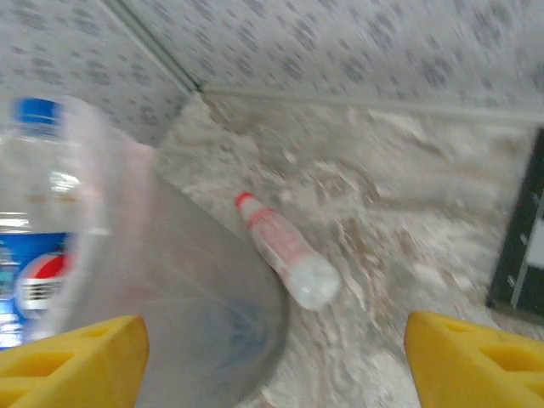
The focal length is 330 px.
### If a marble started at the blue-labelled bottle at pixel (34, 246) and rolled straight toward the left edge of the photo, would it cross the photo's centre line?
no

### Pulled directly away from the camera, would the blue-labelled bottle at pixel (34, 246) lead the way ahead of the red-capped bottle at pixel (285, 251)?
no

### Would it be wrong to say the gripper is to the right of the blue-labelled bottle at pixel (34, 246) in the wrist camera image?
no

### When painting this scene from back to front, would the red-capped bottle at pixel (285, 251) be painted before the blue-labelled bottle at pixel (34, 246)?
yes

